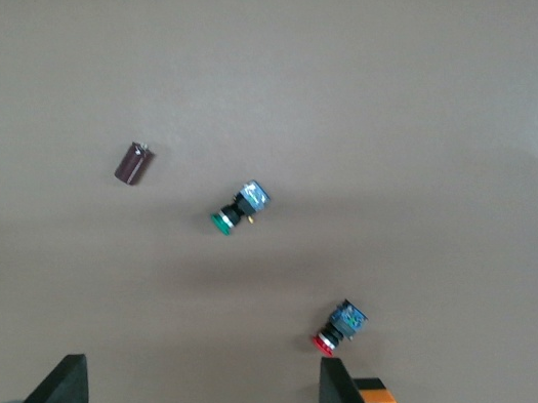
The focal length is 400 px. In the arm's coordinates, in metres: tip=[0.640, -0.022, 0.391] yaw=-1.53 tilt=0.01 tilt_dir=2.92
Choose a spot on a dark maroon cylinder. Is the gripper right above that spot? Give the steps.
Dark maroon cylinder: pixel (138, 157)
Where the gripper would land: (223, 230)
Offset right in the picture ~ -0.108 m
Offset up in the picture ~ 0.096 m
Picture right, in the arm's axes = (cos(yaw), sin(yaw)) = (cos(-1.53), sin(-1.53)) = (0.041, -0.999)
Picture up, in the arm's axes = (-sin(yaw), cos(yaw)) = (0.999, 0.041)
Move = offset right * picture right + offset up * picture up = -0.108 * (0.041, -0.999) + 0.096 * (0.999, 0.041) = (0.091, 0.112) m
New position = tip + move = (0.640, -0.022) + (0.091, 0.112) = (0.731, 0.090) m
Length of the move = sqrt(0.091**2 + 0.112**2) = 0.144 m
Lined up (within 0.02 m)? 0.144 >= 0.02, so no
